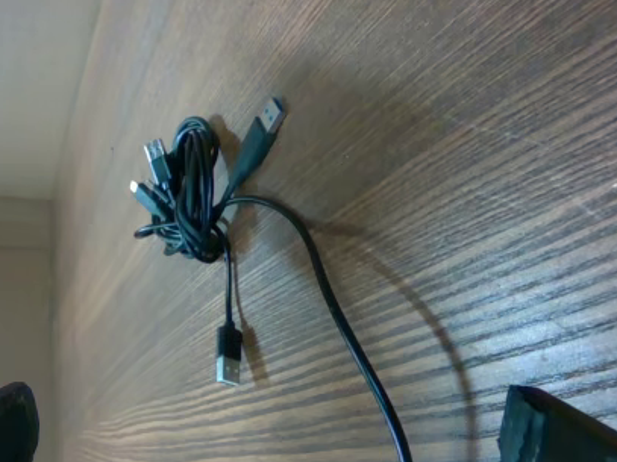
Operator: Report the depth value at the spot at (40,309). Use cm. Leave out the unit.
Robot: 93.0
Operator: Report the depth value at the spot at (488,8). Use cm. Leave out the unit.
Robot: 14.1
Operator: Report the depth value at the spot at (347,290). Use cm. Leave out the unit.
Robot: 18.8
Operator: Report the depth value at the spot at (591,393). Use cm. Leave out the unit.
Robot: 11.6
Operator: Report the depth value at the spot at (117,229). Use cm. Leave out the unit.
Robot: 49.8
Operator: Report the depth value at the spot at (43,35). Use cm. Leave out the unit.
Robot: 65.6
